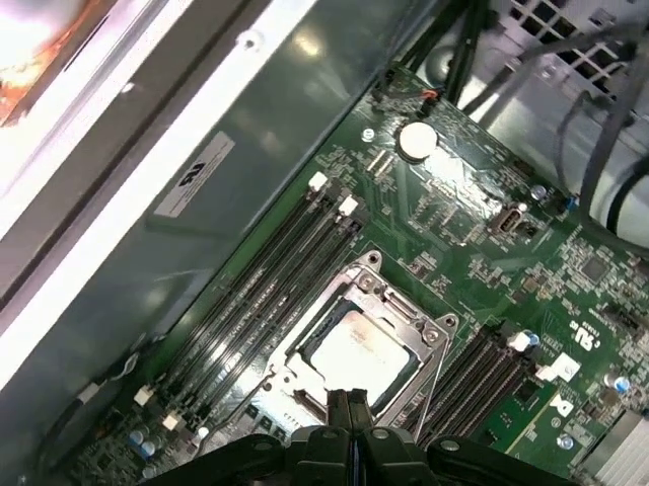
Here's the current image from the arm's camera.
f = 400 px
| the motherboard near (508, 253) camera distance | 230 mm |
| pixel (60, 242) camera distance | 79 mm |
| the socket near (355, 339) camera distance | 223 mm |
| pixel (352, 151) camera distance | 232 mm |
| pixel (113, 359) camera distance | 192 mm |
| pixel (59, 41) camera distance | 242 mm |
